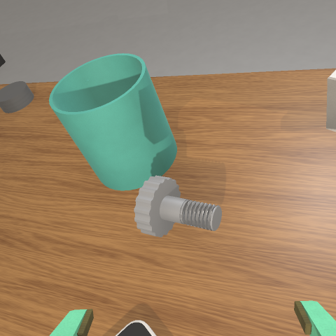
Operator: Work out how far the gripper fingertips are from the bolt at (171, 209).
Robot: ~0.127 m
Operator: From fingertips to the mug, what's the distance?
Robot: ~0.179 m
